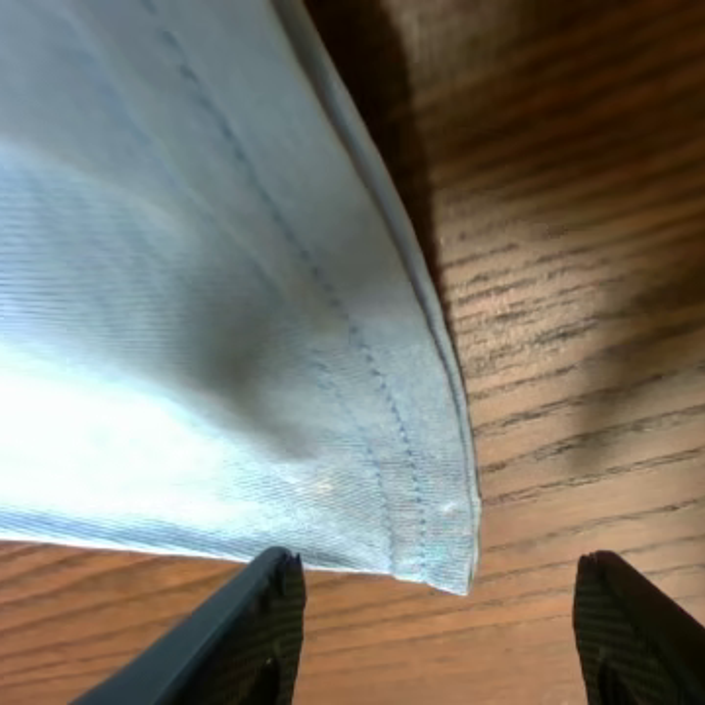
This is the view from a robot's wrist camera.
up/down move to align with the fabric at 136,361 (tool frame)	0.03 metres up
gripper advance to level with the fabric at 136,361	0.01 metres
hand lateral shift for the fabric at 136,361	0.04 metres left
